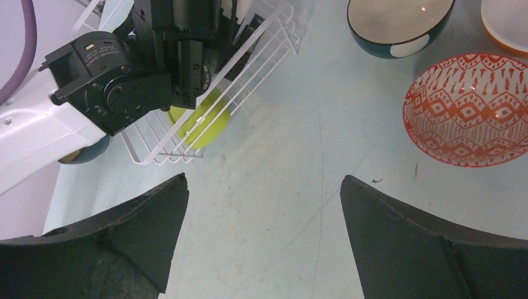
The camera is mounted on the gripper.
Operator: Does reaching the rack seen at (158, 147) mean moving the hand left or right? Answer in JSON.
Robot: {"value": "left"}
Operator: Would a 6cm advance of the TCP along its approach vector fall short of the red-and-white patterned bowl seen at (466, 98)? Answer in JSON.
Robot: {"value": true}
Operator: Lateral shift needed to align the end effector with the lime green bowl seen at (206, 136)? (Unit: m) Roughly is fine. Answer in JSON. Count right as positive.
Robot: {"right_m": -0.09}
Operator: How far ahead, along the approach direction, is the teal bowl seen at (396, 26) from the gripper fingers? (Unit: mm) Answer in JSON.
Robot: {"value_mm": 266}
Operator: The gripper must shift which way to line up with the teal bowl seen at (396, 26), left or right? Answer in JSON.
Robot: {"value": "right"}
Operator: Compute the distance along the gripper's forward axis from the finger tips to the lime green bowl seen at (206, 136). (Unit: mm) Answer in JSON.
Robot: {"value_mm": 197}
